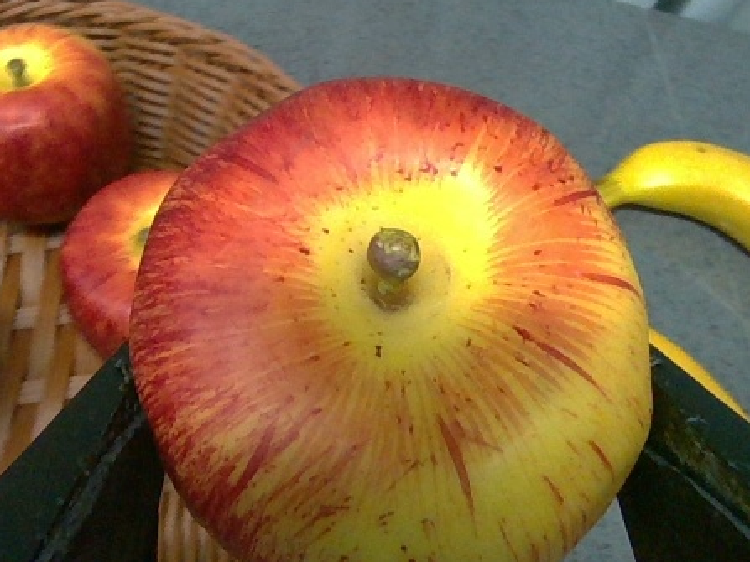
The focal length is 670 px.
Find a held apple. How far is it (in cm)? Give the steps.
Position in the image: (393, 333)
Edges: (133, 332), (648, 332)
Size in pixels = 648 - 133 = 515 px
True size ≈ 5.9 cm
Distance from the camera = focal length · true size / size in pixels = 670 · 5.9 / 515 = 7.7 cm
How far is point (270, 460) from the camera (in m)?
0.068
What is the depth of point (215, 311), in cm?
7.5
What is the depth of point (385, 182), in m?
0.081
